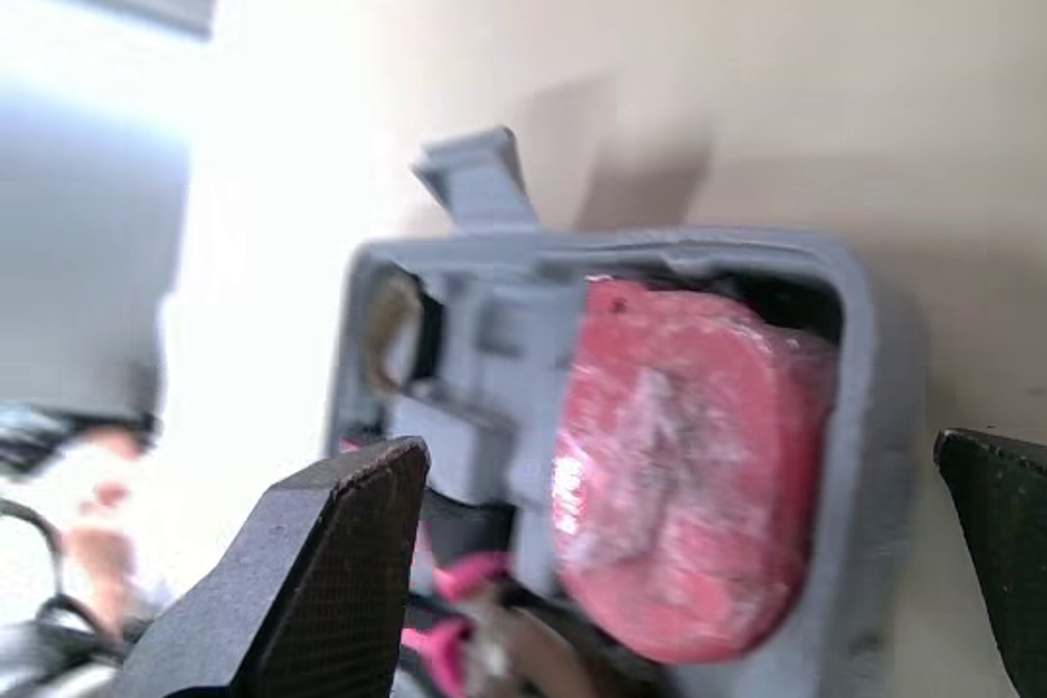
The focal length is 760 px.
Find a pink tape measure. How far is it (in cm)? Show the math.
Location: (675, 496)
Edge pixels: (655, 660), (716, 295)
Size in the image = sqrt((716 - 655)**2 + (660 - 295)**2) = 370 px
Actual size ~ 5.6 cm
Depth = focal length * actual size / size in the image = 760 * 5.6 / 370 = 11.5 cm
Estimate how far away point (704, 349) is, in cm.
10.8
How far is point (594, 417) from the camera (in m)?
0.128
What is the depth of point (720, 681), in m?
0.123
